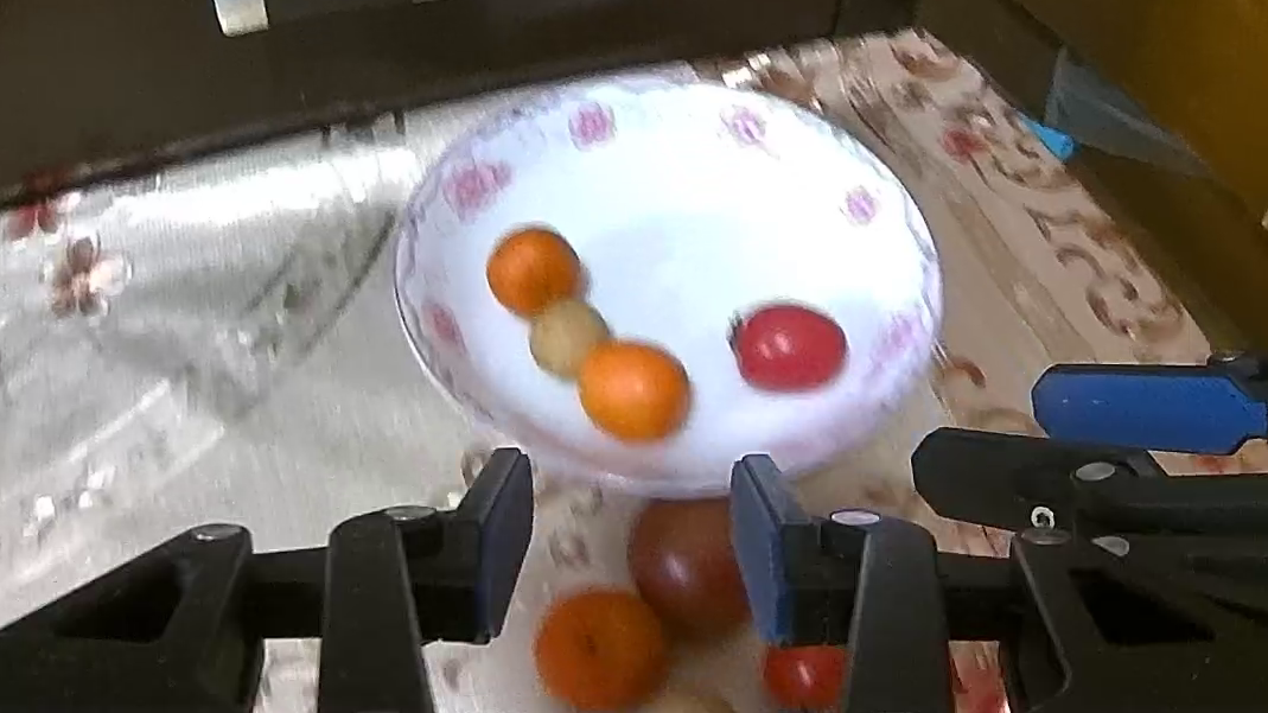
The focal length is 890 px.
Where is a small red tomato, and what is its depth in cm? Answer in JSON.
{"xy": [800, 672], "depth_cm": 21.2}
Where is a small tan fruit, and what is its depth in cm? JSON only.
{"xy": [568, 335], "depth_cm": 27.3}
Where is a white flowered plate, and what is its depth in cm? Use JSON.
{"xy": [864, 406], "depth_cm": 25.9}
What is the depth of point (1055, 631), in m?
0.072
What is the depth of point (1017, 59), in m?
0.938
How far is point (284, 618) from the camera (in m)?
0.086
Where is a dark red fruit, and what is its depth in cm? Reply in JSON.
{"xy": [687, 560], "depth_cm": 22.0}
